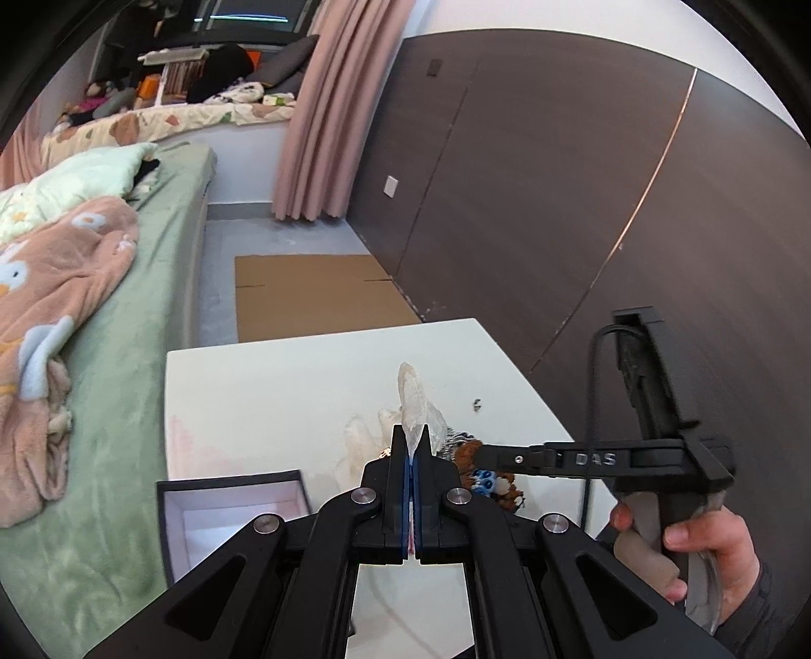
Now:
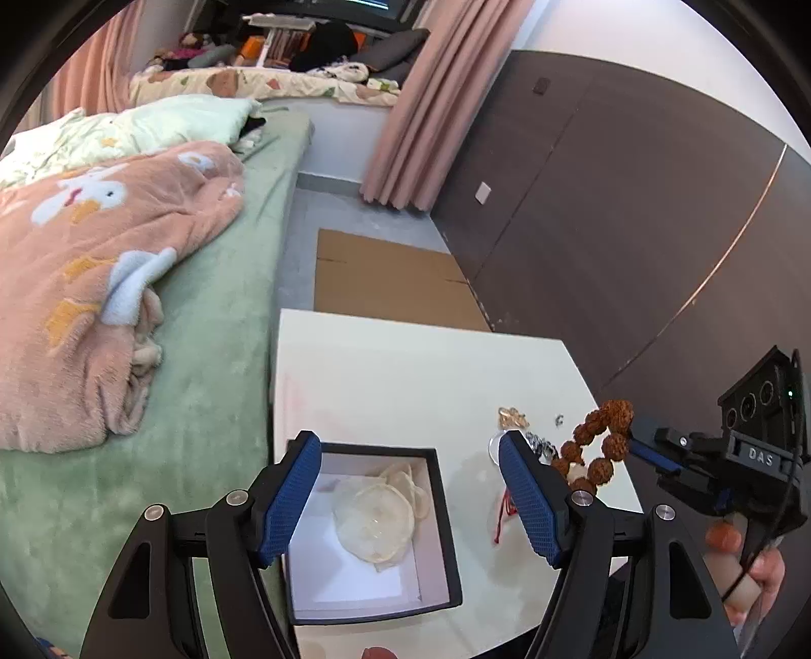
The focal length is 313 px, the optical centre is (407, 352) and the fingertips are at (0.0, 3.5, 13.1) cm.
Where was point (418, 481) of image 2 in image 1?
[297, 504]
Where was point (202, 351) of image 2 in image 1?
[104, 409]
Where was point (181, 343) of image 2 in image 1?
[87, 405]
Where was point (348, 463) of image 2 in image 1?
[225, 496]
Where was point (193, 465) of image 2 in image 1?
[109, 518]
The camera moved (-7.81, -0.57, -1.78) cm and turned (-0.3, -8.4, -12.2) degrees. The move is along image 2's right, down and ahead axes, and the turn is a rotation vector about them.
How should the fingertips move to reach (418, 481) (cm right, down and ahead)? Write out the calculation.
Same point in image 1: (297, 504)
Lens distortion: too large to triangulate
Depth by eye ≈ 21.8 cm
Right of the camera ≈ 0.8 cm
Down from the camera ≈ 9.6 cm
Offset = (right, down, depth) - fingertips = (0.8, 9.6, 21.8) - (0.0, 3.5, 13.1) = (0.8, 6.1, 8.7) cm
Would the fingertips close on that exact spot? no
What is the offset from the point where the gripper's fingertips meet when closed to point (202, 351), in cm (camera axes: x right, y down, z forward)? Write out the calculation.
Same point in image 1: (104, 409)
Lens distortion: too large to triangulate
Depth by eye ≈ 25.6 cm
Right of the camera ≈ -19.9 cm
Down from the camera ≈ -0.1 cm
Offset = (right, down, depth) - fingertips = (-19.9, -0.1, 25.6) - (0.0, 3.5, 13.1) = (-19.9, -3.6, 12.5) cm
Would the fingertips close on that exact spot? no
